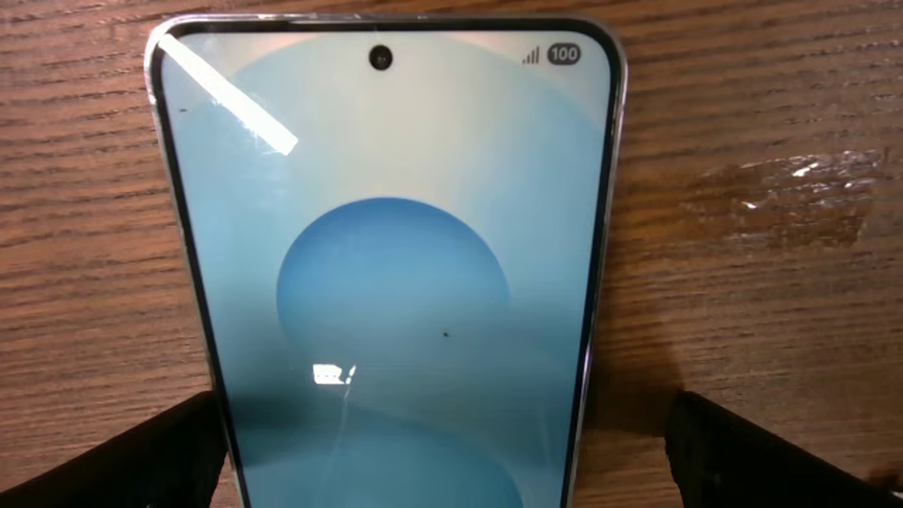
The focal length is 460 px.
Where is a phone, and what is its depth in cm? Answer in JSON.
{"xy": [390, 146], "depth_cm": 7.2}
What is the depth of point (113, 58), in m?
0.074
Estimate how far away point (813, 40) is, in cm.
7.2
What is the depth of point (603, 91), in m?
0.070
